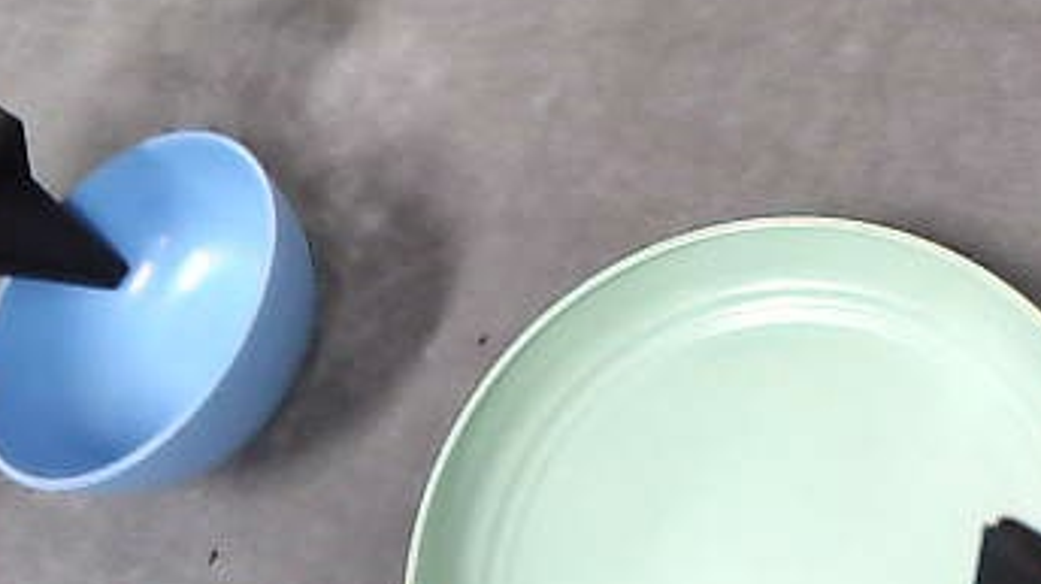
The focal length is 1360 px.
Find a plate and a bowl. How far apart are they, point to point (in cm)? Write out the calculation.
Plate: at (788, 579), depth ≈ 36.4 cm
Bowl: at (149, 319), depth ≈ 51.9 cm
Gap across the image ≈ 21.6 cm
Depth gap = 51.9 - 36.4 = 15.5 cm
Total distance = √(gap across the image² + depth gap²) = √(21.6² + 15.5²) = 26.6 cm
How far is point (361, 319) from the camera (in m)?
0.491
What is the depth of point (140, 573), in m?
0.484
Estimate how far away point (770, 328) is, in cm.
40.1
